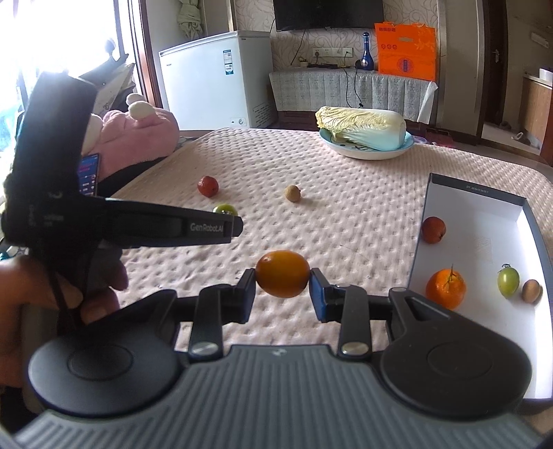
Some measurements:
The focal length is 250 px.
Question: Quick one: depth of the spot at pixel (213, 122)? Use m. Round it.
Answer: 1.95 m

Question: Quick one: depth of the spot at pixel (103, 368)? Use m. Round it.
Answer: 0.04 m

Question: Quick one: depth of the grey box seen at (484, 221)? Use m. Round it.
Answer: 0.28 m

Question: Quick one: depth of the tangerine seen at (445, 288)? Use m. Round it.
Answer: 0.18 m

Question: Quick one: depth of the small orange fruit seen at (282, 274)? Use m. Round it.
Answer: 0.12 m

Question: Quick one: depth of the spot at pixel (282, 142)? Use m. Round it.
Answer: 0.57 m

